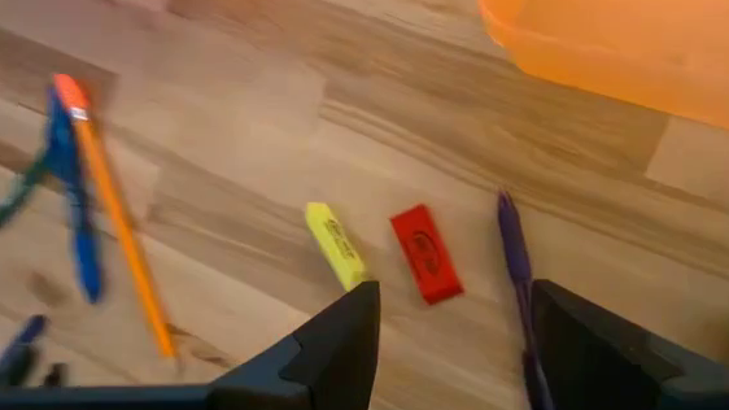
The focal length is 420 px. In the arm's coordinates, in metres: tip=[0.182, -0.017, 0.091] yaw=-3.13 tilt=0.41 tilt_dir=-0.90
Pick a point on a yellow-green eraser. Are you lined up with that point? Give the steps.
Yellow-green eraser: pixel (341, 256)
Spot straight below the gripper: (496, 254)
Offset right in the image: about -0.080 m
Offset up in the image: about -0.002 m
Image right, in the arm's axes = (cos(yaw), sin(yaw)) = (cos(-3.13), sin(-3.13)) = (-1.000, -0.012)
Image up, in the arm's axes = (-sin(yaw), cos(yaw)) = (0.012, -1.000)
Move = offset right * image right + offset up * image up = -0.080 * (-1.000, -0.012) + (-0.002) * (0.012, -1.000) = (0.080, 0.003) m
Target = tip + move = (0.182, -0.017) + (0.080, 0.003) = (0.262, -0.014) m
Distance to move = sqrt(0.080^2 + 0.003^2) = 0.080 m
Lined up (within 0.02 m)? 0.080 >= 0.02, so no
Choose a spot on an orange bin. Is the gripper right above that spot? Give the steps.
Orange bin: pixel (711, 56)
Spot straight below the gripper: (496, 254)
Offset right in the image: about 0.095 m
Offset up in the image: about 0.093 m
Image right, in the arm's axes = (cos(yaw), sin(yaw)) = (cos(-3.13), sin(-3.13)) = (-1.000, -0.012)
Image up, in the arm's axes = (-sin(yaw), cos(yaw)) = (0.012, -1.000)
Move = offset right * image right + offset up * image up = 0.095 * (-1.000, -0.012) + 0.093 * (0.012, -1.000) = (-0.094, -0.094) m
Target = tip + move = (0.182, -0.017) + (-0.094, -0.094) = (0.088, -0.111) m
Distance to move = sqrt((-0.094)^2 + (-0.094)^2) = 0.133 m
Lined up (within 0.02 m)? 0.133 >= 0.02, so no
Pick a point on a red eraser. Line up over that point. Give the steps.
Red eraser: pixel (419, 238)
Spot straight below the gripper: (496, 254)
Offset right in the image: about -0.039 m
Offset up in the image: about 0.008 m
Image right, in the arm's axes = (cos(yaw), sin(yaw)) = (cos(-3.13), sin(-3.13)) = (-1.000, -0.012)
Image up, in the arm's axes = (-sin(yaw), cos(yaw)) = (0.012, -1.000)
Move = offset right * image right + offset up * image up = -0.039 * (-1.000, -0.012) + 0.008 * (0.012, -1.000) = (0.039, -0.008) m
Target = tip + move = (0.182, -0.017) + (0.039, -0.008) = (0.221, -0.025) m
Distance to move = sqrt(0.039^2 + (-0.008)^2) = 0.040 m
Lined up already (within 0.02 m)? 0.040 >= 0.02, so no
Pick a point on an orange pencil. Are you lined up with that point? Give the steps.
Orange pencil: pixel (68, 88)
Spot straight below the gripper: (496, 254)
Offset right in the image: about -0.268 m
Offset up in the image: about 0.099 m
Image right, in the arm's axes = (cos(yaw), sin(yaw)) = (cos(-3.13), sin(-3.13)) = (-1.000, -0.012)
Image up, in the arm's axes = (-sin(yaw), cos(yaw)) = (0.012, -1.000)
Move = offset right * image right + offset up * image up = -0.268 * (-1.000, -0.012) + 0.099 * (0.012, -1.000) = (0.269, -0.096) m
Target = tip + move = (0.182, -0.017) + (0.269, -0.096) = (0.451, -0.113) m
Distance to move = sqrt(0.269^2 + (-0.096)^2) = 0.286 m
Lined up (within 0.02 m)? 0.286 >= 0.02, so no
